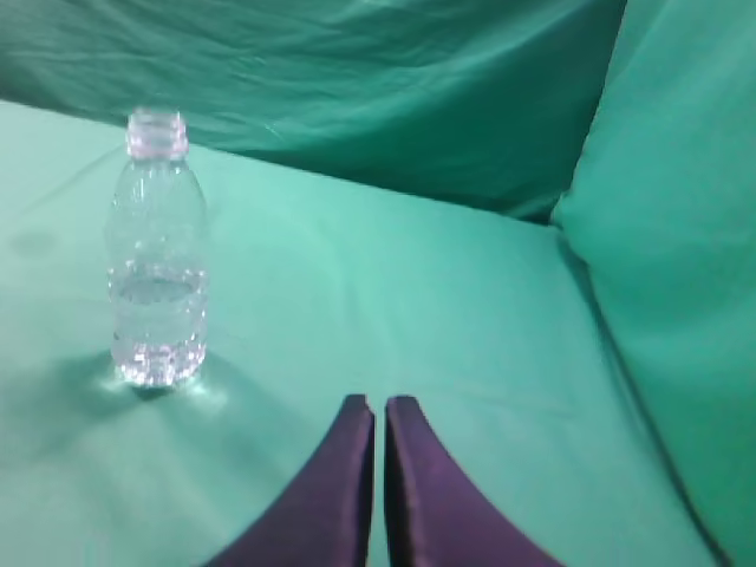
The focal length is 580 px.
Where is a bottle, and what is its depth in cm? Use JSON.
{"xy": [156, 229], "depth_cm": 31.7}
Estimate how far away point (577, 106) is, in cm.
66.3
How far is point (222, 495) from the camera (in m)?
0.327
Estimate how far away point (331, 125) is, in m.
0.730
